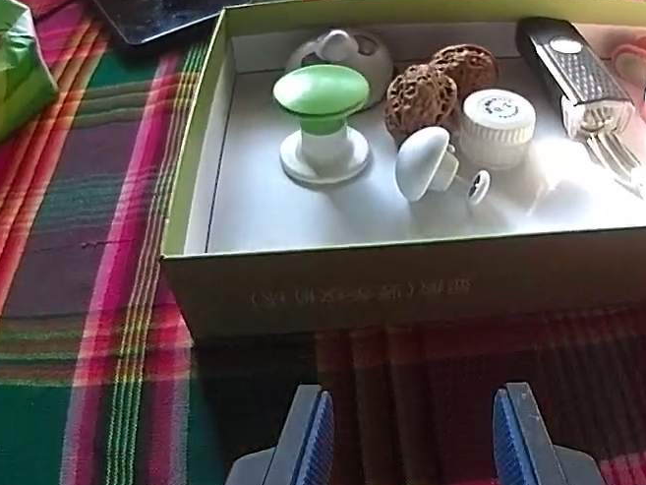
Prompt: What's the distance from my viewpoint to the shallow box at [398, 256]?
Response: 15.0 cm

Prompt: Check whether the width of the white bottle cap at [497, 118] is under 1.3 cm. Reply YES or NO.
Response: NO

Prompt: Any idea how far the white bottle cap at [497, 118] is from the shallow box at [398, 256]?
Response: 8.5 cm

